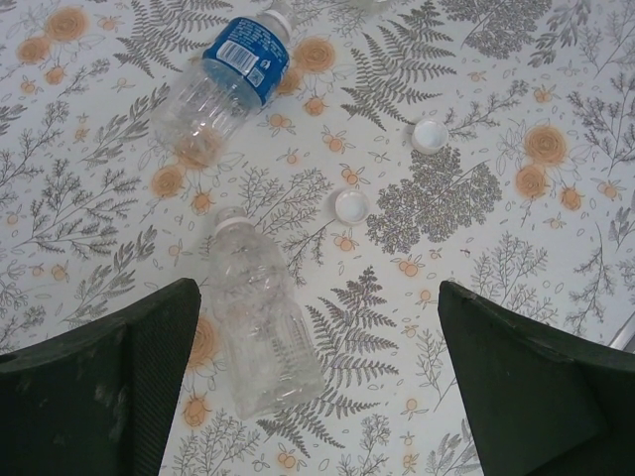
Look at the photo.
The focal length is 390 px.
Would light from a torch held at the blue-labelled bottle near (x=223, y=89) have to travel left or right across the picture to reach the loose caps? Answer in JSON.
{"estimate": "right"}
Suppose the loose caps gets nudged to the left in the picture; would it end up more centred? Answer in JSON.
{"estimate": "yes"}
Scrolling through this picture from its upper end, which of the plain bottle near (x=260, y=327) or the loose caps do you come across first? Answer in JSON.
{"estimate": "the loose caps"}
In image coordinates where y increases downward, which object has the smaller y value: the plain bottle near (x=260, y=327) or the loose caps? Answer in JSON.
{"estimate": "the loose caps"}
